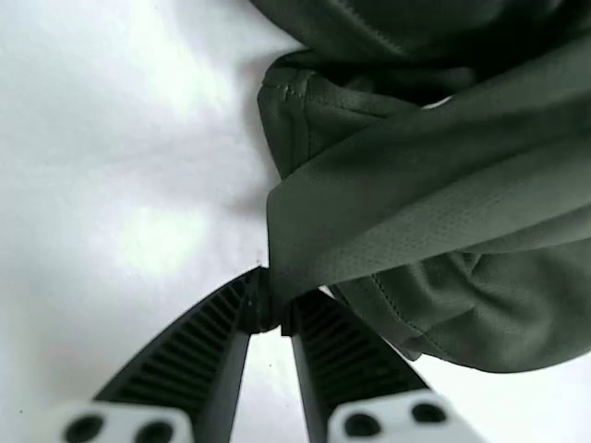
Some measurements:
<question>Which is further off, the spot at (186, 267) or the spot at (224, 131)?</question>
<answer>The spot at (186, 267).</answer>
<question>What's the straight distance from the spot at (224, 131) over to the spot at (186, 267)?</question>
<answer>62 millimetres.</answer>
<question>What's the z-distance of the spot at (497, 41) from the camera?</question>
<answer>133 millimetres.</answer>
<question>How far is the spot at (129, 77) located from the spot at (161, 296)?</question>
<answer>92 millimetres.</answer>
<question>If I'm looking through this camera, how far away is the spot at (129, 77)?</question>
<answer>148 millimetres.</answer>
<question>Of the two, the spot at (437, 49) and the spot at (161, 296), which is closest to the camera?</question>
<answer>The spot at (437, 49).</answer>
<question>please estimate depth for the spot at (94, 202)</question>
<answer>167 millimetres.</answer>
